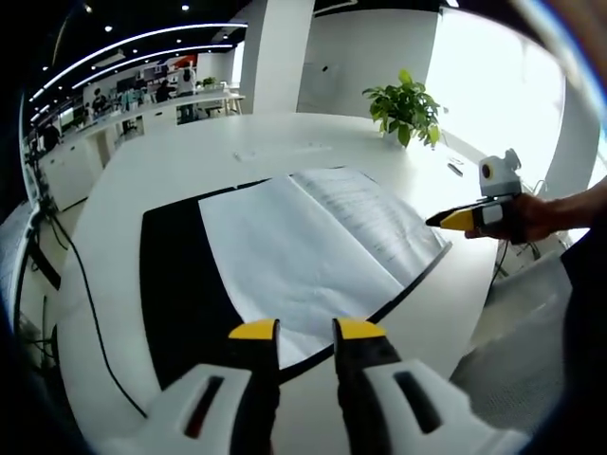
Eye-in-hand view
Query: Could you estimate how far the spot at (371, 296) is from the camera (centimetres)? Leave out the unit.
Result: 21.6
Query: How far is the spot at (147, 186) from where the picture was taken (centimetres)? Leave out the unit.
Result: 33.2
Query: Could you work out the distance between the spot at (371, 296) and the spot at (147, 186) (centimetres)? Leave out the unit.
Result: 47.4
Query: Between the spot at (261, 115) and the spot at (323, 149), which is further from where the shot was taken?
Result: spot at (261, 115)
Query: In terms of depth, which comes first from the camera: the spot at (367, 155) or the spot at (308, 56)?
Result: spot at (367, 155)
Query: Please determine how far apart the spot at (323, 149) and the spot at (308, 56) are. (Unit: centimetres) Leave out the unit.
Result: 352.5
